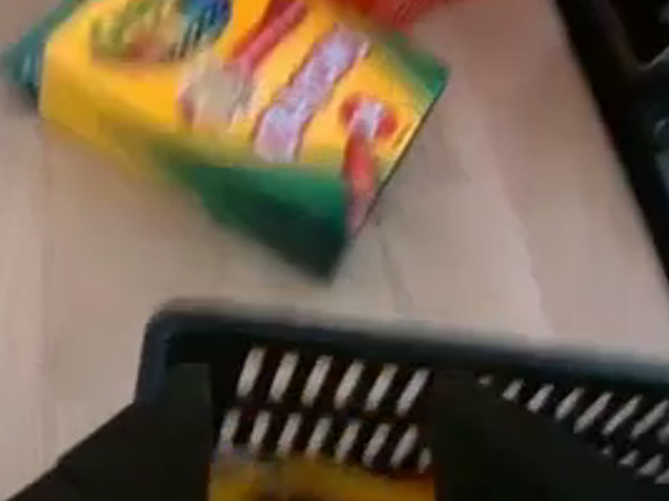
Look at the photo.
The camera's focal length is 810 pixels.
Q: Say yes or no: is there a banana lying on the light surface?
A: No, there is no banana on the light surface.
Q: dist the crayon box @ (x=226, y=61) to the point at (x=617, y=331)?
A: 14.0 cm.
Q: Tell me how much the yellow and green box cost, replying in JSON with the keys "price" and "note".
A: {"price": null, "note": "The photo doesn't show what the box cost."}
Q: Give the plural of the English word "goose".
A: Geese
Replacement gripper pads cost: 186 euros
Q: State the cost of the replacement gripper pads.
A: 186 euros
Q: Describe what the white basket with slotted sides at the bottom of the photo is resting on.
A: The basket with slotted sides is black, not white, and it appears to rest on a light wood-like surface.
